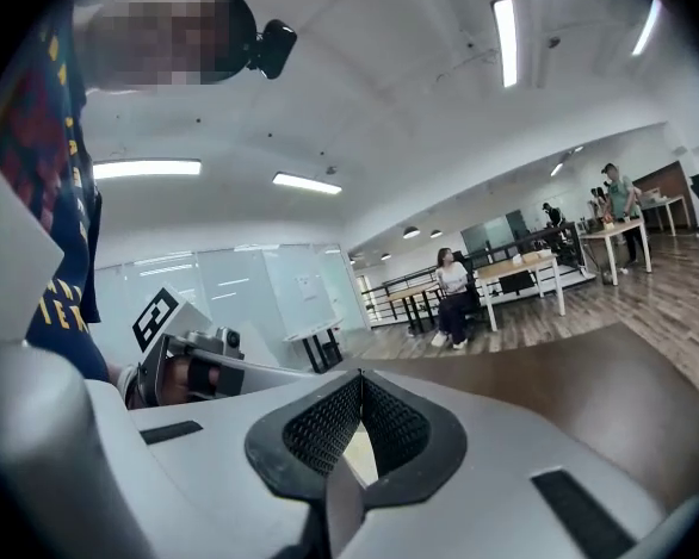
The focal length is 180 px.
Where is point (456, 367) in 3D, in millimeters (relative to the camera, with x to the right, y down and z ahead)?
(353, 296, 508)

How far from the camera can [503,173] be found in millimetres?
2116

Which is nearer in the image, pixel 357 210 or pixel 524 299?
pixel 524 299

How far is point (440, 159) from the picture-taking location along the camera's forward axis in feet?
9.208

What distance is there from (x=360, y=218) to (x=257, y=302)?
9.545 ft

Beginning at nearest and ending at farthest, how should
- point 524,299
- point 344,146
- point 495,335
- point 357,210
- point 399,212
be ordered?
point 495,335 < point 524,299 < point 344,146 < point 399,212 < point 357,210

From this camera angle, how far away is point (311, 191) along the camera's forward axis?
3.599 metres

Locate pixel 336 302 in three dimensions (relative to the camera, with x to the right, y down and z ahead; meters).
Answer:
(-0.276, 0.496, 3.923)

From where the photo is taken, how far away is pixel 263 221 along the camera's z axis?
315.9 centimetres

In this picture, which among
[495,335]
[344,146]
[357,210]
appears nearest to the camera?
[495,335]

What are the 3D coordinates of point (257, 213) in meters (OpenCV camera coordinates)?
(-1.725, -1.216, 3.094)

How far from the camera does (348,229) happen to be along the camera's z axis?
447.2 cm

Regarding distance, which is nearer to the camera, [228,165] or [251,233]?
[228,165]

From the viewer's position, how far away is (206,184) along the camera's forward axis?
2290 mm

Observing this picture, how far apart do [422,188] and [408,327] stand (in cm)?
277.3

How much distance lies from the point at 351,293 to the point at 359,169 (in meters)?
2.822

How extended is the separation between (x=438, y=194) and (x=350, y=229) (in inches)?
87.84

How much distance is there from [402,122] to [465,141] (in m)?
1.208

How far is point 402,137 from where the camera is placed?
2.830 meters

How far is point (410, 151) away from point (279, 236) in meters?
3.159

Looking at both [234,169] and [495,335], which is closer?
[495,335]

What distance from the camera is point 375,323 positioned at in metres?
4.558

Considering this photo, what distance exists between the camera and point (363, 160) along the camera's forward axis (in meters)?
3.308
